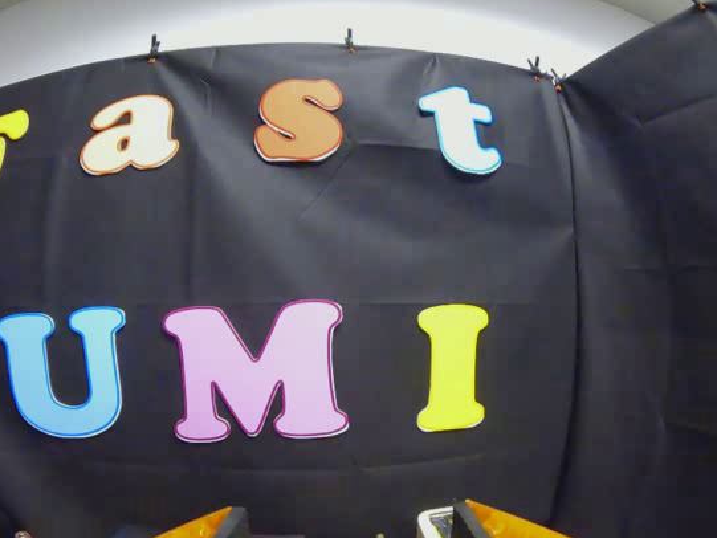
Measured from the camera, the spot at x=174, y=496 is 70.8 cm away.
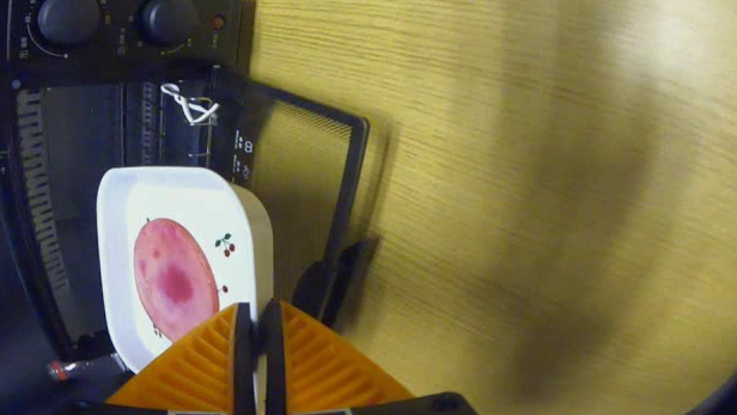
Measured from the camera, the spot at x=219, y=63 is 24.3 cm away.
